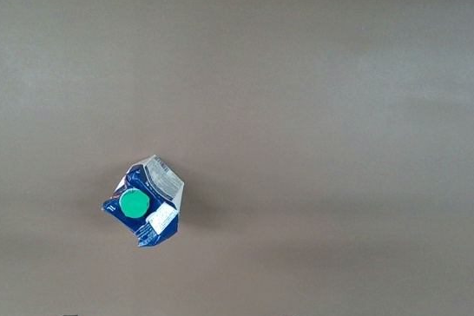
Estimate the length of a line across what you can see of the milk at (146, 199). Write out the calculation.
Actual size ≈ 9.1 cm
Opposite edges: (123, 176), (177, 230)
Apparent size = √((177 − 123)² + (230 − 176)²) = 76 px
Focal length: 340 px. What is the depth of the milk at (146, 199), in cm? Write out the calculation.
Distance from the camera = focal length × actual size / apparent size = 340 × 9.1 / 76 = 40.7 cm
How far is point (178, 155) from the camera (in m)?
0.563
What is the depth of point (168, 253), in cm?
60.4
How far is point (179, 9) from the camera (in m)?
0.510
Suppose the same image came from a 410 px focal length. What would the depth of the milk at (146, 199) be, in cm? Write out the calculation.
Distance from the camera = focal length × actual size / apparent size = 410 × 9.1 / 76 = 49.1 cm
